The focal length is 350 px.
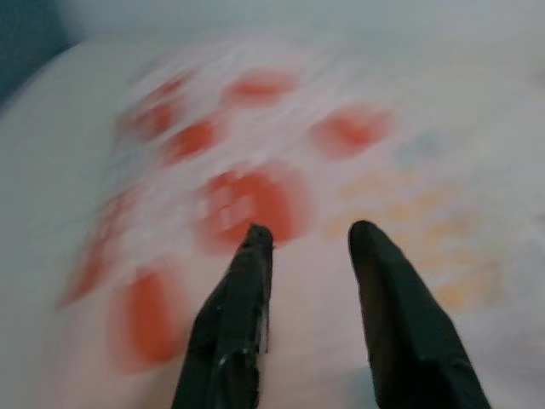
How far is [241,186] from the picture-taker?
0.732 ft

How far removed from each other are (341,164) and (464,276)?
3.83 inches

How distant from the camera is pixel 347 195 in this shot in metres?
0.211

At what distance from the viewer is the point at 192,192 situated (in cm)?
23.0

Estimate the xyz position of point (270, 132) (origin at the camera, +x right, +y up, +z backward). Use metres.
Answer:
(-0.004, 0.052, -0.256)

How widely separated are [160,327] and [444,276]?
0.152m

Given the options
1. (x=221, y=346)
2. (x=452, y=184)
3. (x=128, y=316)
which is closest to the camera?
(x=221, y=346)

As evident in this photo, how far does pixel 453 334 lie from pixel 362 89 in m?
0.269

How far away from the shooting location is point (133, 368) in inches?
6.87

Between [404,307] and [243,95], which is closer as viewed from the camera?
[404,307]

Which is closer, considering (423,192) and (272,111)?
(423,192)

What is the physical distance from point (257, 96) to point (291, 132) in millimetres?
65

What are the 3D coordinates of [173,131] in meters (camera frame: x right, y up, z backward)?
(-0.090, 0.064, -0.306)

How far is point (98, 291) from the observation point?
0.666 feet

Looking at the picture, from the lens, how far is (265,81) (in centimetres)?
31.7

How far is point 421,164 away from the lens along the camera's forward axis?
0.232m

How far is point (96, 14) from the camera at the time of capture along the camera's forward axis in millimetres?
828

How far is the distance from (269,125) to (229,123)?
36 millimetres

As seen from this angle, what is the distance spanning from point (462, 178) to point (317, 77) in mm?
158

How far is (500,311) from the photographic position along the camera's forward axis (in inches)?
7.03

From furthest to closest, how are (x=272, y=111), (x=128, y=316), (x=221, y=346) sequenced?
(x=272, y=111) → (x=128, y=316) → (x=221, y=346)

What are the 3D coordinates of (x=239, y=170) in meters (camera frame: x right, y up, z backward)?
(-0.024, 0.022, -0.233)

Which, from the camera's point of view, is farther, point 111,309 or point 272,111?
point 272,111
